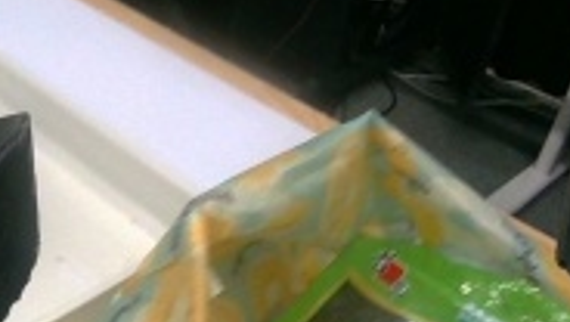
Out of point x=326, y=274 and point x=32, y=109, which is closer in?
=> Point x=326, y=274.
between point x=407, y=20 and point x=506, y=212 which is further from camera
=> Point x=407, y=20.
Is the distance from the camera to point x=568, y=26 smaller than the distance from the camera to point x=128, y=66?
=> No.
From this vantage point, how far off is point x=240, y=128?
=> 53.0 centimetres.
Please compute the straight-line distance between point x=128, y=66 and point x=240, y=128.
=> 12.7 centimetres.
